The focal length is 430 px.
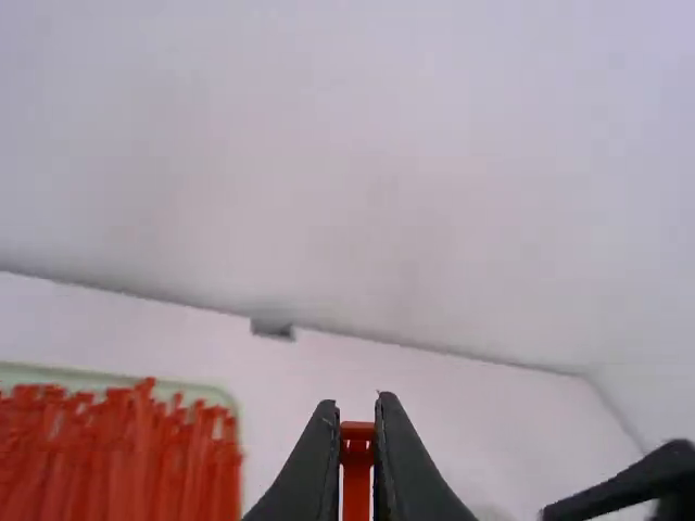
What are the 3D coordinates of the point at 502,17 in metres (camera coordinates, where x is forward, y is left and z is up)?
(0.453, -0.157, 0.266)

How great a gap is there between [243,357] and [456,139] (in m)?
0.388

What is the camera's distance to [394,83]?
46.3cm

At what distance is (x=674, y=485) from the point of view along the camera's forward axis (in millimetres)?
184

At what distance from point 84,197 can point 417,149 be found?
37.8cm

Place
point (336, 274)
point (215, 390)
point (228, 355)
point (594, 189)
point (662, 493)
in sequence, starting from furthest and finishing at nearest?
point (594, 189)
point (336, 274)
point (228, 355)
point (215, 390)
point (662, 493)

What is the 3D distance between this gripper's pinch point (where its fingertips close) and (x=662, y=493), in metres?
0.176

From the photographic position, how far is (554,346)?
3.080 feet

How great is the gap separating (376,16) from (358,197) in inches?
7.98

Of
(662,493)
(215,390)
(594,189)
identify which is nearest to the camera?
(662,493)

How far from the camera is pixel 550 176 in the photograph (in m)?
0.613

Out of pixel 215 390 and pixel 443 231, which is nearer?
pixel 215 390

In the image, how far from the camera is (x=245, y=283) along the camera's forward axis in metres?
0.577

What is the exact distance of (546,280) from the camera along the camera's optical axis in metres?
0.772

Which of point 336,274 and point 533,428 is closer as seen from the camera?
point 336,274

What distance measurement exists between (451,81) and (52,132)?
413mm

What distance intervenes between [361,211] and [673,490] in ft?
1.408

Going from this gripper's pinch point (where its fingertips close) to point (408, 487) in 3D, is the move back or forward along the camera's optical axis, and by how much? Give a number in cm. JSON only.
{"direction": "back", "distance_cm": 3.7}

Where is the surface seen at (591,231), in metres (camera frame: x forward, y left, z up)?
(0.721, -0.401, 0.056)

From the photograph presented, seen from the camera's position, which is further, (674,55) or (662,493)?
(674,55)

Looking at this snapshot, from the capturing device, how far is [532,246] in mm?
702

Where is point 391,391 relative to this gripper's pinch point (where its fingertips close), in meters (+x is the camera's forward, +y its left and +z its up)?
(0.551, -0.052, -0.159)

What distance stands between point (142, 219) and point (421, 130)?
340 millimetres

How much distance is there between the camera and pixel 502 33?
46.2 centimetres

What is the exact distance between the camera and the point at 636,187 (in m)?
0.684

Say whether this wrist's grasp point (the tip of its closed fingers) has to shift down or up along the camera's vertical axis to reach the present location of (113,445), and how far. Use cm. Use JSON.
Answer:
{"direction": "down", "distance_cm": 12.9}

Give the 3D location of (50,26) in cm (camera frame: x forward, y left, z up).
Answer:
(34.9, 25.4, 19.8)
